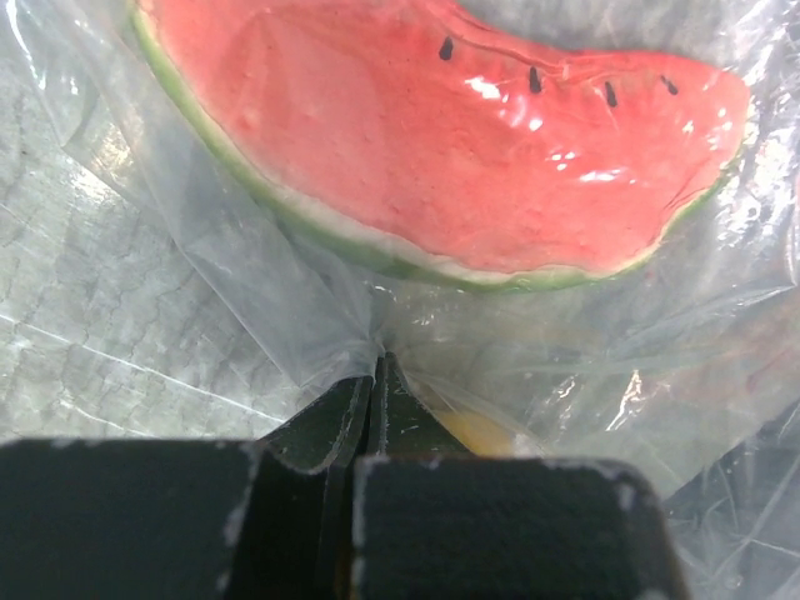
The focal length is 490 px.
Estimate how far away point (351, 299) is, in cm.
14.3
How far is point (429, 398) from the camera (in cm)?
16.5
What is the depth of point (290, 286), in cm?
13.7
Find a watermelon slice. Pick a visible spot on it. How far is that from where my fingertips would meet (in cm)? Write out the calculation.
Where the fingertips would meet: pixel (378, 361), depth ≈ 14.9 cm
Watermelon slice: pixel (448, 149), depth ≈ 11.8 cm
Ahead = object depth − fingertip depth = 11.8 − 14.9 = -3.1 cm
Right of the fingertips ≈ 1.8 cm
Down from the fingertips ≈ -5.5 cm
Straight-line distance = √(ahead² + right² + down²) = √((-3.1)² + 1.8² + (-5.5)²) = 6.6 cm
